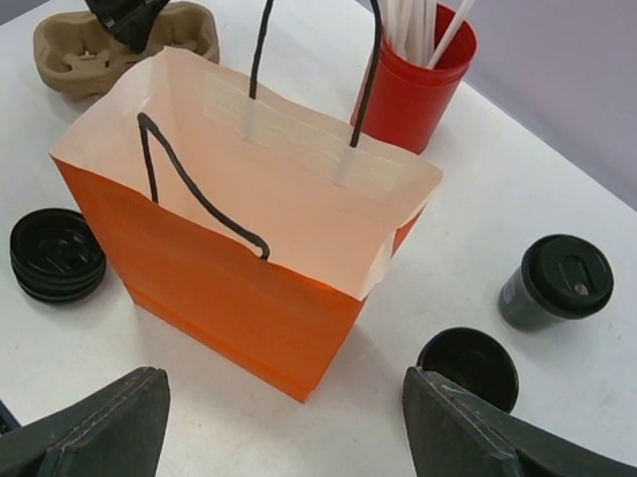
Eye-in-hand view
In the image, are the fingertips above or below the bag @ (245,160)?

In the image, the fingertips are below the bag @ (245,160).

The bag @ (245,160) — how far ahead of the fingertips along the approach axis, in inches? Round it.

Looks like 10 inches.

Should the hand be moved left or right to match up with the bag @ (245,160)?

Left, no doubt.

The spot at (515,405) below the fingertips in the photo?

Yes.

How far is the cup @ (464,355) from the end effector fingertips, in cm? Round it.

About 39 centimeters.

